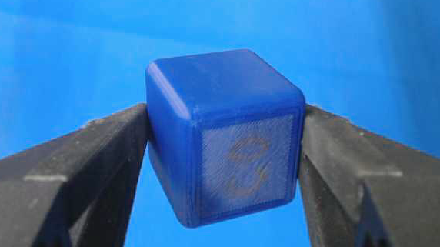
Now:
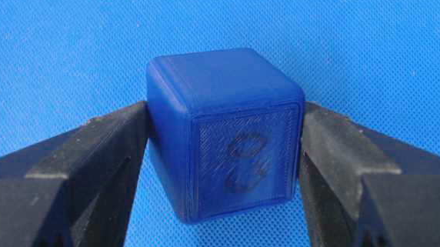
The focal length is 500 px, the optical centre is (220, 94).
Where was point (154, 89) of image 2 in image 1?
moved
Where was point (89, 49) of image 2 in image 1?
hidden
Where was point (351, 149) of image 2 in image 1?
on the gripper
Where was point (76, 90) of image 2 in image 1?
hidden
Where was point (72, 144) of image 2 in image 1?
on the gripper
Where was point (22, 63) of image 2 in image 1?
hidden
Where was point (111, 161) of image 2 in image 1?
on the gripper
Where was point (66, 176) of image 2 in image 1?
on the gripper
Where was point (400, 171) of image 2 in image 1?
on the gripper
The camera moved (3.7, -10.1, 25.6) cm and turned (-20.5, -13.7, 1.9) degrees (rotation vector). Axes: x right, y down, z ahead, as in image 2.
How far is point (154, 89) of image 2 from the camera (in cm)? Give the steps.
Match in image 1: it moved, so can't triangulate
Estimated depth ~ 14.1 cm
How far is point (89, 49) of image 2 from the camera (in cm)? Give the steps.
Match in image 1: hidden, so can't triangulate
Estimated depth ~ 20.4 cm
